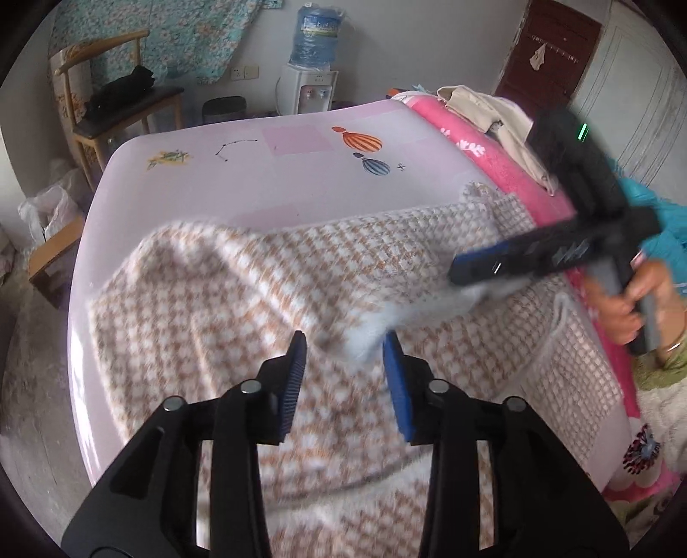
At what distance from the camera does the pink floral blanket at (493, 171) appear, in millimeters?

Roughly 397 mm

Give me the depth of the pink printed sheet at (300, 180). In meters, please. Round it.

Roughly 0.30 m

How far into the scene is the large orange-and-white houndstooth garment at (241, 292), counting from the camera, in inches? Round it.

Roughly 6 in

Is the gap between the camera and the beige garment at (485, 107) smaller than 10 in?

No

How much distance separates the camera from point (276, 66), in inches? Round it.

Roughly 47 in

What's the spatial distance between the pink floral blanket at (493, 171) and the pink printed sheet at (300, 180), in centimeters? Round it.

Roughly 34 cm

